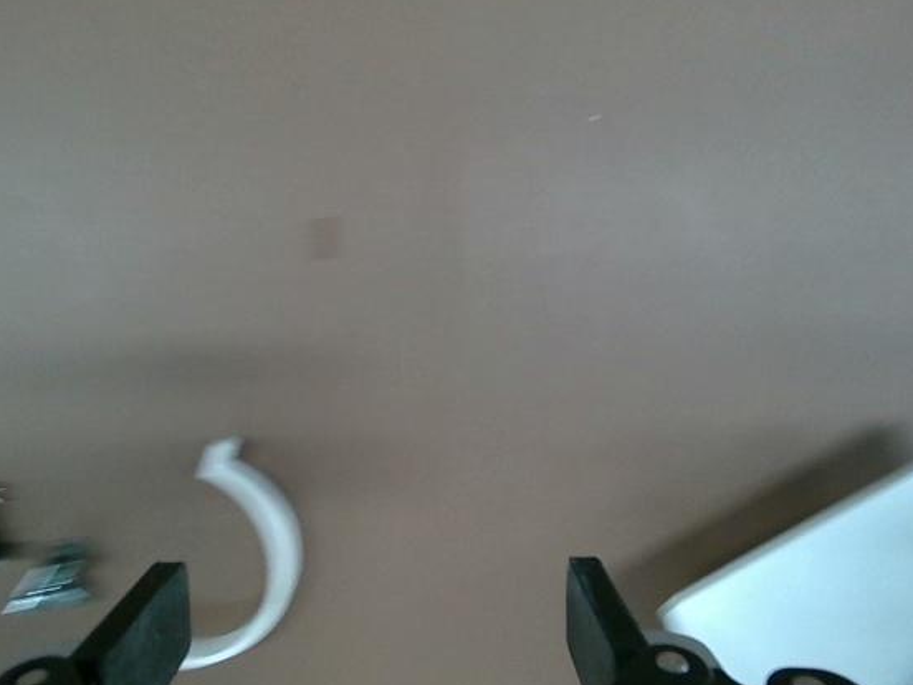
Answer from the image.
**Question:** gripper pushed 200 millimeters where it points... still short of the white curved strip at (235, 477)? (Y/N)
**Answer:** Y

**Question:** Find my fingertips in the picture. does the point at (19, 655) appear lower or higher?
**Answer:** The point at (19, 655) is lower in the picture.

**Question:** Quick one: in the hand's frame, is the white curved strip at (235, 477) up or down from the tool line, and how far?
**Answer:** Shift 76 millimeters down.

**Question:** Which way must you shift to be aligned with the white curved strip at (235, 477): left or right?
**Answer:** Left, I think.

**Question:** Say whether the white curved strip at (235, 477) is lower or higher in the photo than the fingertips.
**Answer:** The white curved strip at (235, 477) is higher in the photo.

